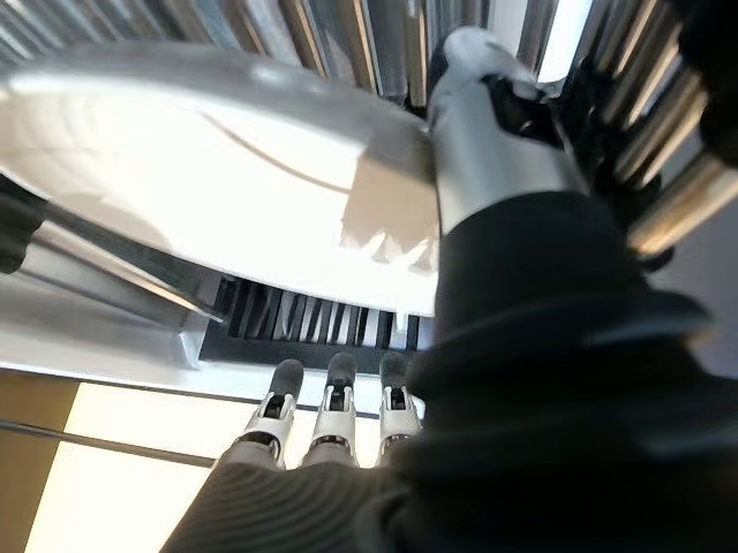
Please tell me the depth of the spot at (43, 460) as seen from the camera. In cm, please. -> Around 37.1 centimetres.
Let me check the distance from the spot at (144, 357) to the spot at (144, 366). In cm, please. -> Around 0.7 centimetres.
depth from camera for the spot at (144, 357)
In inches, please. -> Around 9.4 inches.
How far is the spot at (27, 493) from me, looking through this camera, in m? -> Around 0.360 metres.
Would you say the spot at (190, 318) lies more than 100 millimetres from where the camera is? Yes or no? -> Yes.
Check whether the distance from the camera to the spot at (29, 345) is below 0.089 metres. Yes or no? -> No.
